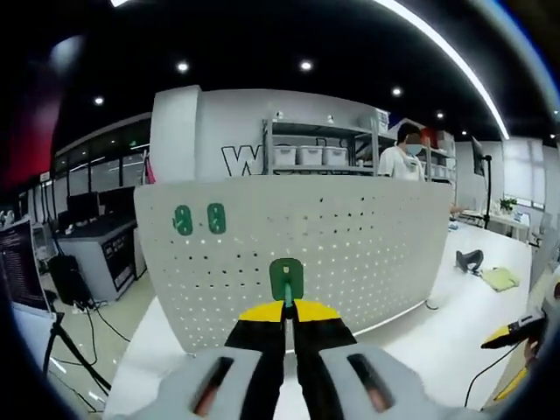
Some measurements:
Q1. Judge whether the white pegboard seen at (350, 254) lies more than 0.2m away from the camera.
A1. yes

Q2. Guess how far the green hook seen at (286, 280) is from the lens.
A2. 0.13m from the camera.

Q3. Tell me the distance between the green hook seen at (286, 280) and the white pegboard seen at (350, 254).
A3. About 0.21m.

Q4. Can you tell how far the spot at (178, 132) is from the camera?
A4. Maybe 2.01m.

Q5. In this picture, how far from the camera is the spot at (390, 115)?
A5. I'd estimate 2.95m.

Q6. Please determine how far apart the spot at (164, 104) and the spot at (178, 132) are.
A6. It's about 0.56m.

